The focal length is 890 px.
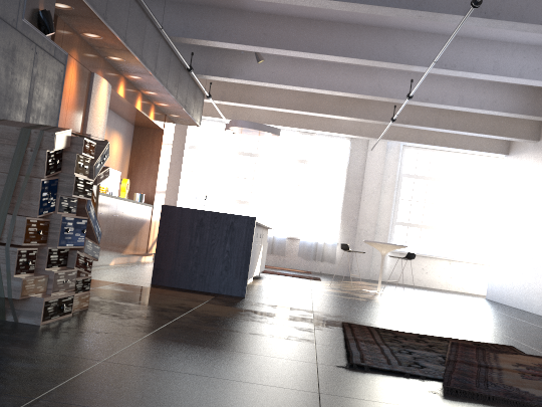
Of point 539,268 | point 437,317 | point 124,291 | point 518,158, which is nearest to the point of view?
point 124,291

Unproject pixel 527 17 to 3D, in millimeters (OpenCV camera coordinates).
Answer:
(2830, -2050, 9951)

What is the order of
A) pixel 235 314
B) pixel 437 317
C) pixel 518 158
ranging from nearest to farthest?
pixel 235 314 < pixel 437 317 < pixel 518 158

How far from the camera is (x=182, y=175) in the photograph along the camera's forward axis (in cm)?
2172

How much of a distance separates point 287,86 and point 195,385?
1225cm

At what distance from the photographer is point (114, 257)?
45.0 feet

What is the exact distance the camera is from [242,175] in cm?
2448

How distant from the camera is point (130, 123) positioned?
15802mm

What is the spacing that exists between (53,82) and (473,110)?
9786 millimetres

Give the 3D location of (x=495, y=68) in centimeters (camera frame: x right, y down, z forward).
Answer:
(320, -192, 1282)

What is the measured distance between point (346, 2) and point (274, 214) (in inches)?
564

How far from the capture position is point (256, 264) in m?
14.2

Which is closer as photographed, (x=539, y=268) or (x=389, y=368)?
(x=389, y=368)

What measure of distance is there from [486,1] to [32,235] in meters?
6.39

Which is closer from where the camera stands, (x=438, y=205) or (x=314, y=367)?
(x=314, y=367)

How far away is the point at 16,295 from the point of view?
17.2ft

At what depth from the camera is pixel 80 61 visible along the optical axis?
33.6 ft

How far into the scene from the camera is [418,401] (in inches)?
180

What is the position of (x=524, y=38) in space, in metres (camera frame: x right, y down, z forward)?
(3.53, -2.29, 12.54)

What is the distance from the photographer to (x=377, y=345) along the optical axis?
692 centimetres

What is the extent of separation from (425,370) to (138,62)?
22.3 ft

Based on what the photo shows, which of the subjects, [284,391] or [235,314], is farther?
[235,314]

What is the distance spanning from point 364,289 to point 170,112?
5.02 m
